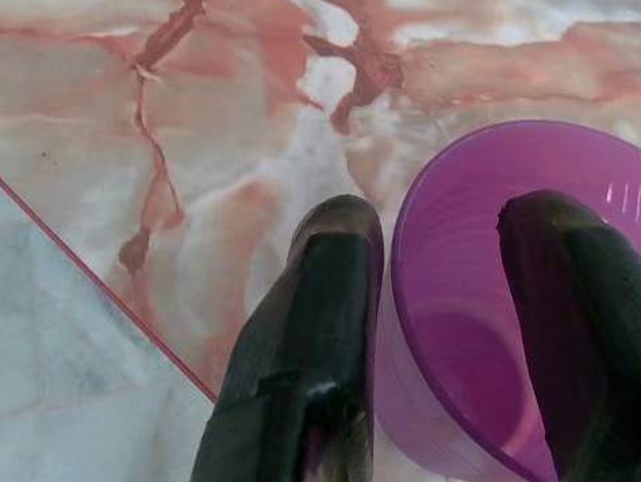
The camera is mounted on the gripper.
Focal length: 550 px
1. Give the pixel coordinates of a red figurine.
Not found.
2. Check whether the camera can see a translucent purple plastic cup. (Y/N)
Y.
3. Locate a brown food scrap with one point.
No brown food scrap in view.
